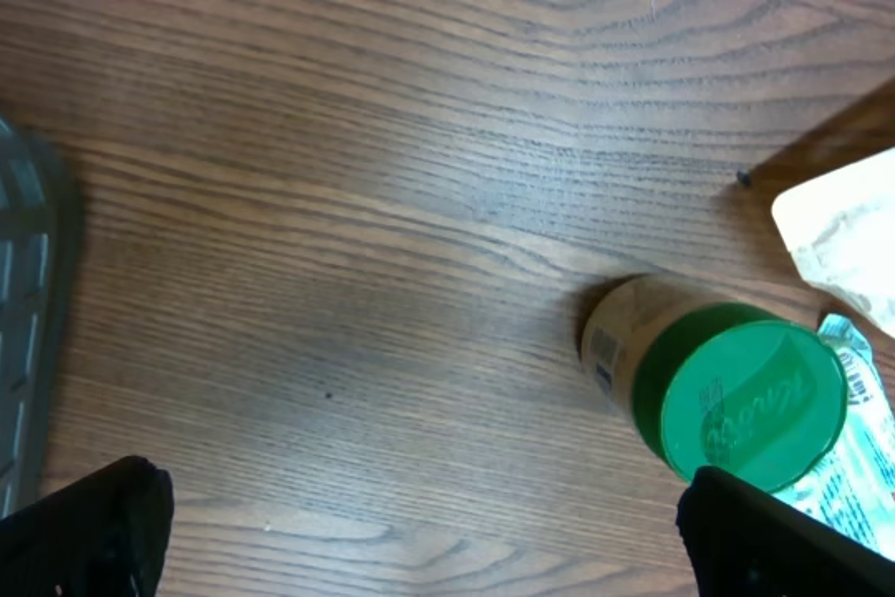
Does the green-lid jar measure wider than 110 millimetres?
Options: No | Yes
No
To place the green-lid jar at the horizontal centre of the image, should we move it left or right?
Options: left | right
left
